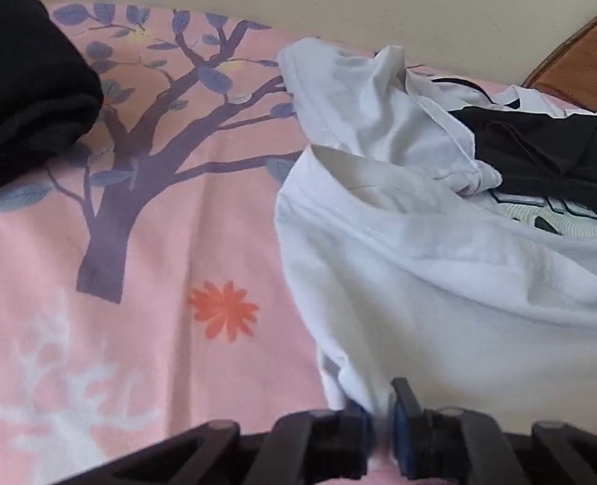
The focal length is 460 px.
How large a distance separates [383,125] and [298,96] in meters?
0.073

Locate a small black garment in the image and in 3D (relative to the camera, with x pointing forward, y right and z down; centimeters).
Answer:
(546,157), at (33.1, 20.1, -7.4)

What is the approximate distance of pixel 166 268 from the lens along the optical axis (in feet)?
0.706

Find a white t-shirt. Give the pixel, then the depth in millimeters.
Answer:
[497, 292], 175 millimeters

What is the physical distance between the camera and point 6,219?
0.704 ft

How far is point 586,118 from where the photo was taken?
355 mm

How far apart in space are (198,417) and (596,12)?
0.595m

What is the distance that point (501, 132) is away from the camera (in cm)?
34.2

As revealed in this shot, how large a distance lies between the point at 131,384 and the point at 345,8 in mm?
431

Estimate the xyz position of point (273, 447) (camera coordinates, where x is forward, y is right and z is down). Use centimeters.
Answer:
(8.2, -0.6, 3.9)

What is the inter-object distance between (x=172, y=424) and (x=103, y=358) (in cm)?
4.2

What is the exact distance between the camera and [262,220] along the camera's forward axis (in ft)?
0.821

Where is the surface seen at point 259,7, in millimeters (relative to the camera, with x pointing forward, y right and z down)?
(444, -51, -252)

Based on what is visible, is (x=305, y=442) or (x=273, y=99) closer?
(x=305, y=442)

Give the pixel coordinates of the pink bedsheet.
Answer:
[66, 292]

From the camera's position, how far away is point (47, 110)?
8.80 inches

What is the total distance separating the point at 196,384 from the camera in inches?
6.96

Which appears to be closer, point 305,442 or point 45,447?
point 305,442

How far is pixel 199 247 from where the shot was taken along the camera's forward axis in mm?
228
